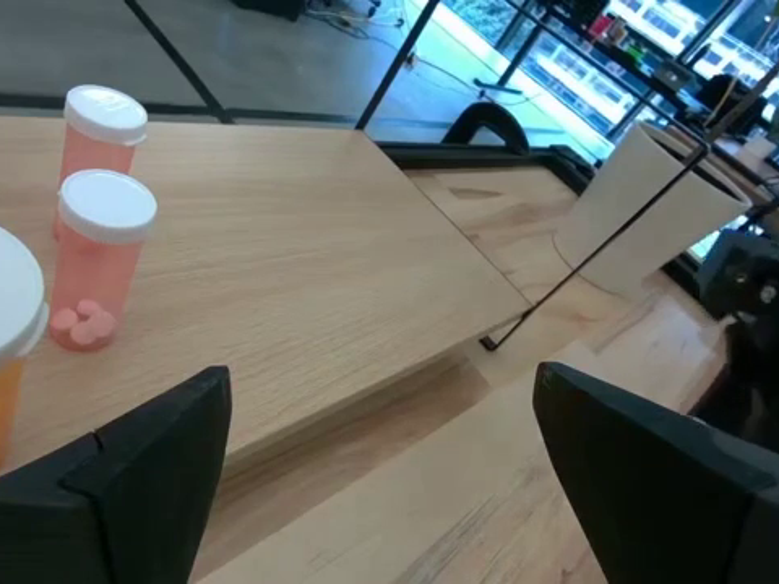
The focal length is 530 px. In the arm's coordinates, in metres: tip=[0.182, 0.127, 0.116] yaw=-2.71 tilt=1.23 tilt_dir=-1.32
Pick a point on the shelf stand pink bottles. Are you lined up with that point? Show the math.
Shelf stand pink bottles: pixel (103, 244)
Going straight down, the gripper lands at: (237, 547)
Offset right in the picture ≈ -0.067 m
Offset up in the picture ≈ 0.050 m
Picture right, in the arm's axes = (cos(yaw), sin(yaw)) = (cos(-2.71), sin(-2.71)) = (-0.908, -0.418)
Picture up, in the arm's axes = (-sin(yaw), cos(yaw)) = (0.418, -0.908)
Move = offset right × picture right + offset up × picture up = -0.067 × (-0.908, -0.418) + 0.050 × (0.418, -0.908) = (0.082, -0.017) m
Target = tip + move = (0.182, 0.127) + (0.082, -0.017) = (0.264, 0.110) m
Length of the move = √(0.082² + (-0.017)²) = 0.084 m
Lined up (within 0.02 m)? 0.084 ≥ 0.02, so no
